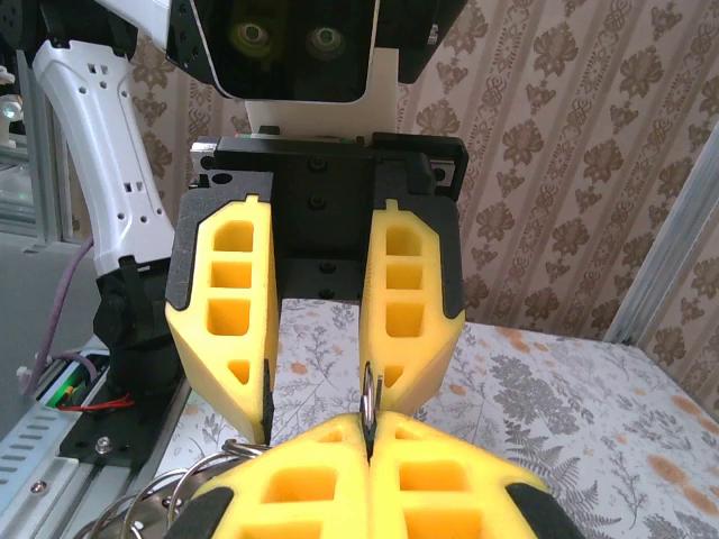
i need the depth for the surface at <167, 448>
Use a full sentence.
The distance from the camera to the surface at <167, 448> is 39.4 cm.
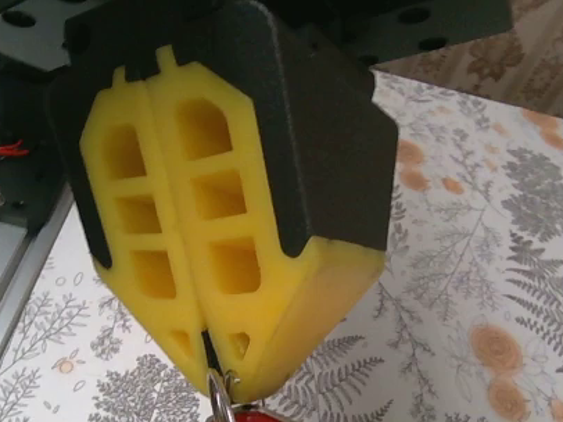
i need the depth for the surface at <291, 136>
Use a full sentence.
The distance from the camera to the surface at <291, 136> is 8.3 cm.
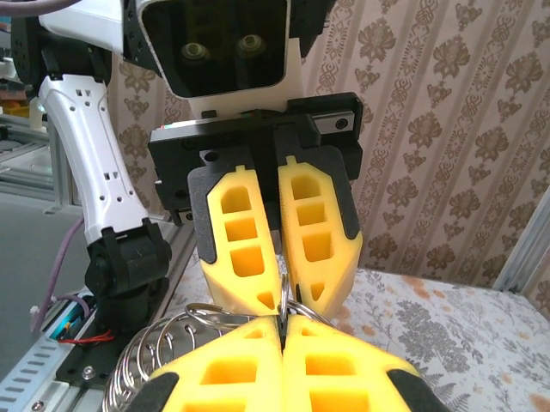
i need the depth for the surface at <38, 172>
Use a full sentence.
The distance from the camera to the surface at <38, 172> is 79.6 cm.
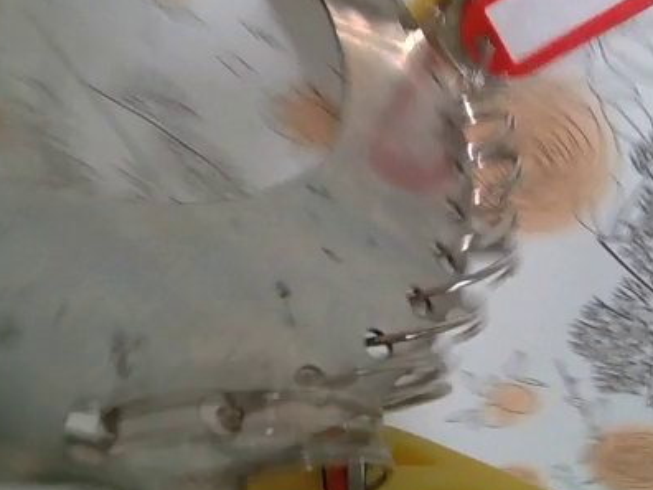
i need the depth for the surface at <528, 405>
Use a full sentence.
The distance from the camera to the surface at <528, 405> is 19.4 cm.
